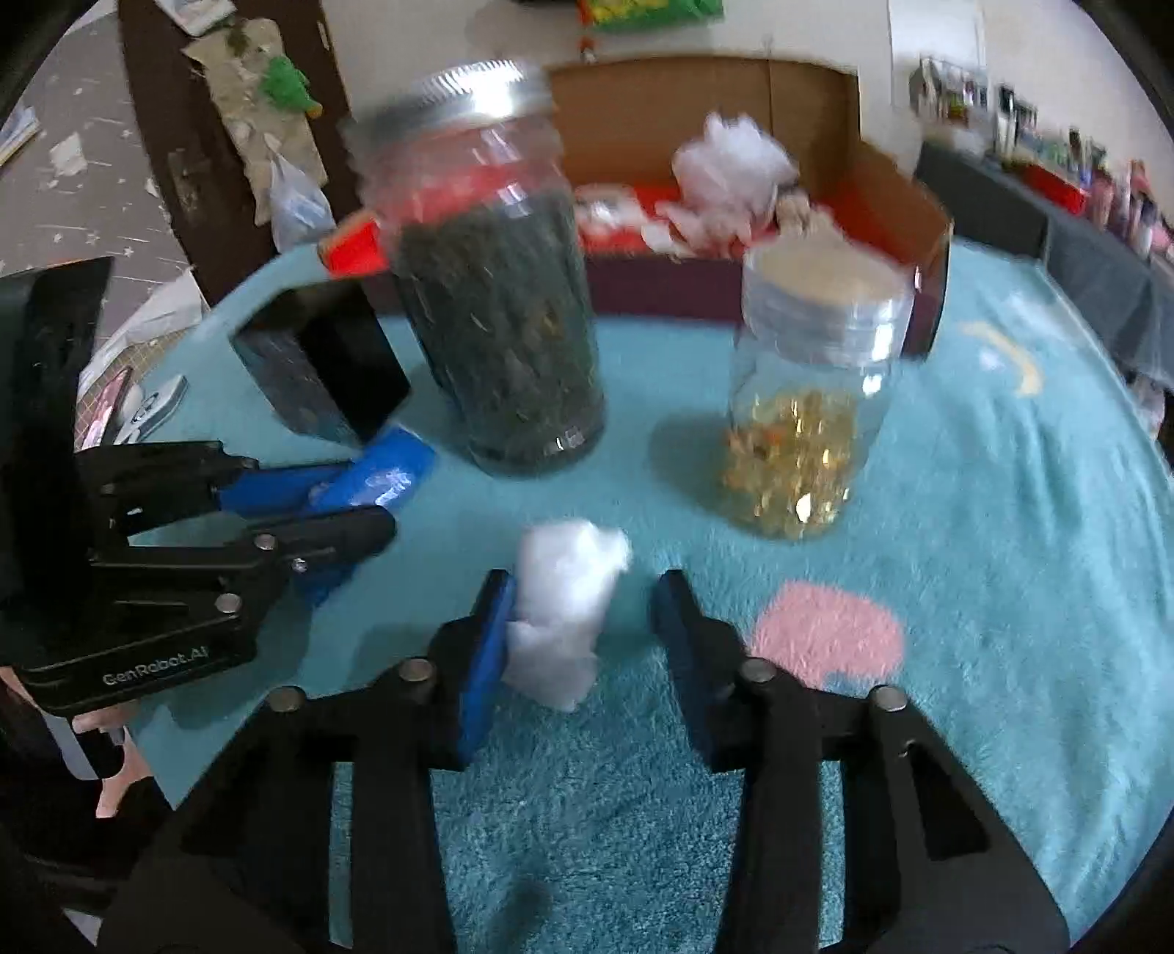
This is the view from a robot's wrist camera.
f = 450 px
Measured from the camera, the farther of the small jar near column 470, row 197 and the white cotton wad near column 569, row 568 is the white cotton wad.
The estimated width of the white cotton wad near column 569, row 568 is 2 cm.
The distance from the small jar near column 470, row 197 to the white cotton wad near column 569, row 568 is 9 cm.
